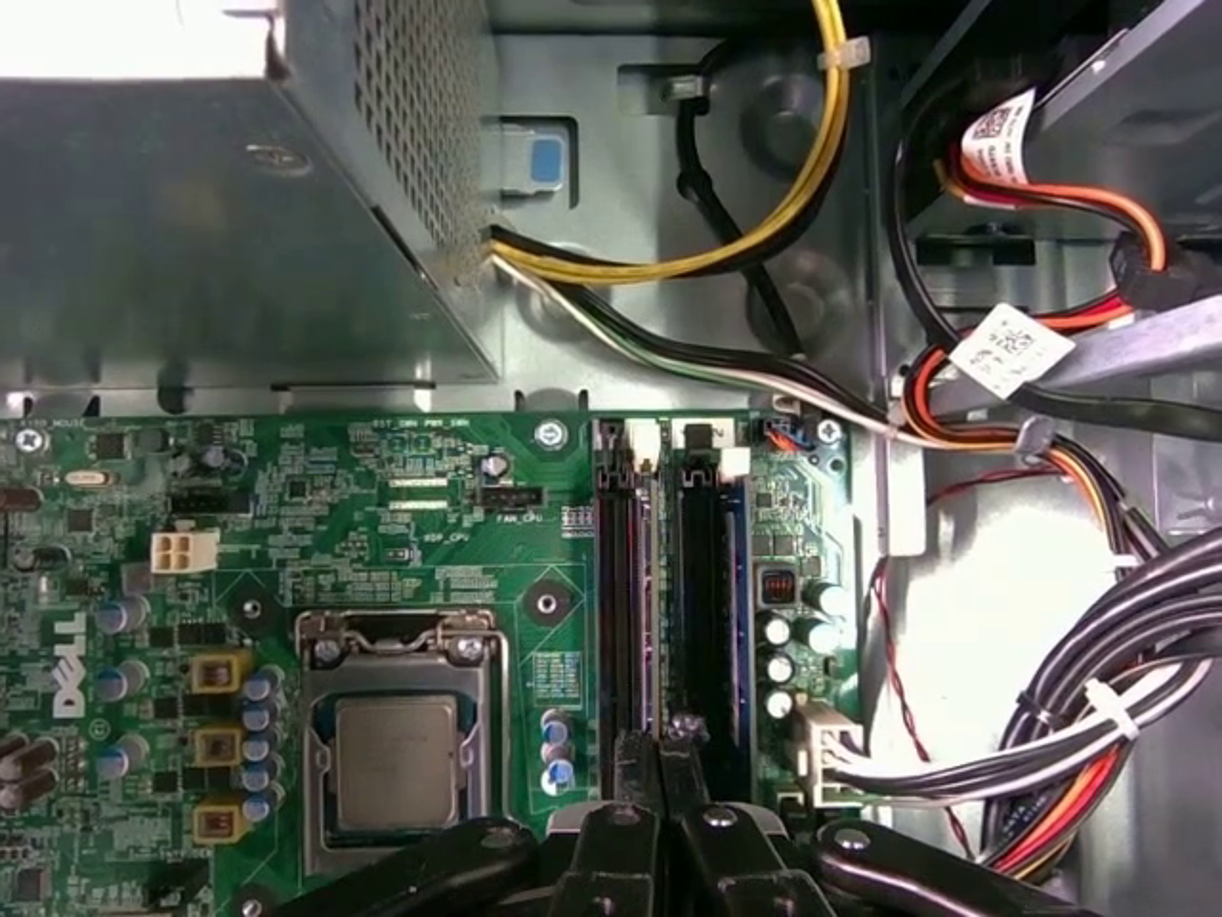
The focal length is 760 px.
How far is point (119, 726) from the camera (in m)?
0.190
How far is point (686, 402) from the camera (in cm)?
20.6
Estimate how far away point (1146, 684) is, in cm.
14.4
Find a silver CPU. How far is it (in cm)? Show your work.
Location: (398, 767)
Edges: (396, 695), (399, 831)
Size in the image = sqrt((399 - 396)^2 + (831 - 695)^2) = 136 px
Actual size ≈ 3.3 cm
Distance from the camera = focal length * actual size / size in the image = 760 * 3.3 / 136 = 18.4 cm
